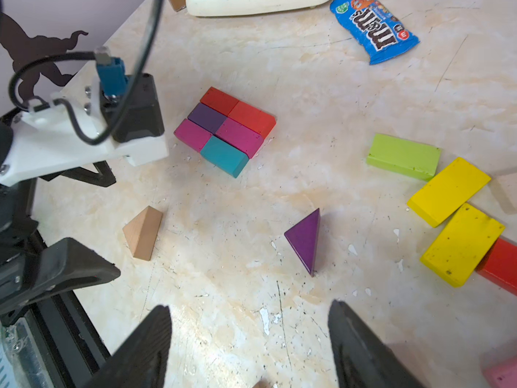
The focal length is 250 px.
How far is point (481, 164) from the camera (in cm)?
23.5
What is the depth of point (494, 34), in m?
0.285
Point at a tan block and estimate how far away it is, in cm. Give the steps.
Pixel: (141, 228)
Edges: (124, 226), (156, 235)
Size in the image = sqrt((156 - 124)**2 + (235 - 226)**2) = 33 px
Real size ~ 3.9 cm
Depth = focal length * real size / size in the image = 250 * 3.9 / 33 = 29.5 cm
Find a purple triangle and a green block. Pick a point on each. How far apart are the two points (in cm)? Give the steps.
Purple triangle: pixel (301, 235), depth ~ 23.0 cm
Green block: pixel (406, 157), depth ~ 24.5 cm
Difference across the image ~ 12.8 cm
Depth difference = 24.5 - 23.0 = 1.5 cm
Straight-line distance = sqrt(difference across the image**2 + depth difference**2) = sqrt(12.8**2 + 1.5**2) = 12.9 cm
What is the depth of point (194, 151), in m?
0.351
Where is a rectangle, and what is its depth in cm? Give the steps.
Pixel: (472, 232)
Edges: (438, 275), (485, 214)
Size in the image = sqrt((485 - 438)**2 + (275 - 214)**2) = 77 px
Real size ~ 6.3 cm
Depth = focal length * real size / size in the image = 250 * 6.3 / 77 = 20.5 cm
